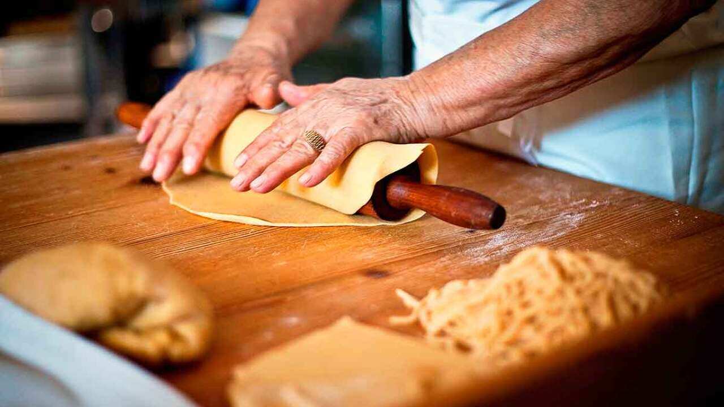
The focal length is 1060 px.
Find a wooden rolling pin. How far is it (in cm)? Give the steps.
Pixel: (397, 192)
Edge pixels: (119, 113), (504, 221)
Size in the image = √((504 - 119)² + (221 - 113)²) = 400 px
Real size ≈ 34.0 cm
Distance from the camera = focal length × real size / size in the image = 1060 × 34.0 / 400 = 90.1 cm
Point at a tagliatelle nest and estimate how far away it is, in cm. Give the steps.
Pixel: (534, 303)
Edge pixels: (390, 321), (657, 284)
Size in the image = √((657 - 390)² + (321 - 284)²) = 270 px
Real size ≈ 19.0 cm
Distance from the camera = focal length × real size / size in the image = 1060 × 19.0 / 270 = 74.6 cm
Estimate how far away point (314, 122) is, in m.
1.00
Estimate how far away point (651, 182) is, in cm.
110.4
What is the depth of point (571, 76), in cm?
96.9
